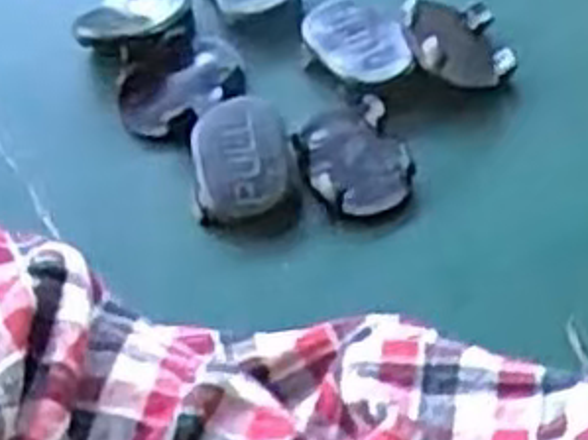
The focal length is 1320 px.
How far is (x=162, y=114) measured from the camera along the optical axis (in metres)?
0.427

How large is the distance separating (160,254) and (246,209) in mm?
30

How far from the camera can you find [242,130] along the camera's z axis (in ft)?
1.363

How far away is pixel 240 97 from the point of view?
420mm

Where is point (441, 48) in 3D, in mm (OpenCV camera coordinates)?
(47, -55, 423)

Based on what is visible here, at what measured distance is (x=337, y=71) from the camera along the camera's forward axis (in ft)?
1.415

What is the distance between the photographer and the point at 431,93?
0.419 metres

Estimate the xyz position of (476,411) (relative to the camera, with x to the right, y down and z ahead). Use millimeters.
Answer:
(43, 45, 306)

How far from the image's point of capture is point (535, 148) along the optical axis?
41.1 centimetres

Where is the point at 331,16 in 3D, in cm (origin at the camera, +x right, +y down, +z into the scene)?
(1.3, -6.7, 44.2)

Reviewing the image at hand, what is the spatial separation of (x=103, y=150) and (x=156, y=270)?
50 mm

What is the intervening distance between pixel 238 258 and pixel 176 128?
0.052m

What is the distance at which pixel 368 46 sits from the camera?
0.435 meters

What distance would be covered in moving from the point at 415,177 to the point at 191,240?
71 millimetres

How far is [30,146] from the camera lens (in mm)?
437

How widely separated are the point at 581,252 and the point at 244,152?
4.22 inches

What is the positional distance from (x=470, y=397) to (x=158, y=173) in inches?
5.97

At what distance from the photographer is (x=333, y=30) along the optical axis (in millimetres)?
442
